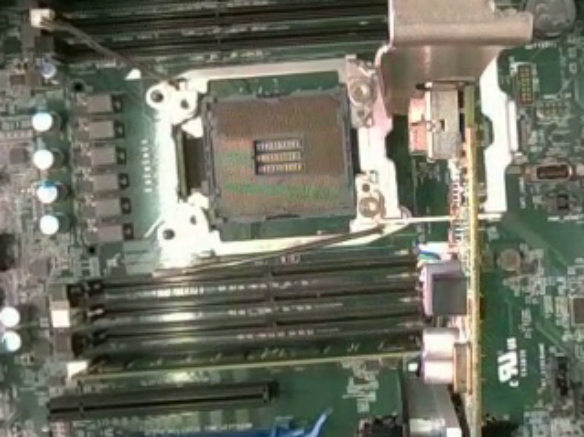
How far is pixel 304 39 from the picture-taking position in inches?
11.56

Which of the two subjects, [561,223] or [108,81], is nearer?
[561,223]

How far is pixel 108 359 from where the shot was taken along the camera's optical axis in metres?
0.30

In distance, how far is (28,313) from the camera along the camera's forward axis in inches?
12.27

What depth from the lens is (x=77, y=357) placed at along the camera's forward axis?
295mm

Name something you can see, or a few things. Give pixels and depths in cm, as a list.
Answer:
- processor socket [264, 150]: 29.6 cm

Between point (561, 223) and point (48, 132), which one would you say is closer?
point (561, 223)

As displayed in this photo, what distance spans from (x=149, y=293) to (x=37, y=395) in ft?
0.21

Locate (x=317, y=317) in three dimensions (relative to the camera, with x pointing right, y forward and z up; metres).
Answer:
(0.011, 0.294, -0.040)

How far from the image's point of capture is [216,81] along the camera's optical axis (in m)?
0.30

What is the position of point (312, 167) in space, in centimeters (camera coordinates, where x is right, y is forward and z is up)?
(0.9, 29.3, 2.1)

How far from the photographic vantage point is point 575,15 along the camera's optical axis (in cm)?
27.9

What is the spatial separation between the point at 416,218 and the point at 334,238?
3.5 centimetres

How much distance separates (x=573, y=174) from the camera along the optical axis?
27.9 cm

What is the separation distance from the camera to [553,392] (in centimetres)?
28.5

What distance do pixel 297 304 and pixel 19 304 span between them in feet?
0.38

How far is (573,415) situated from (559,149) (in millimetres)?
111
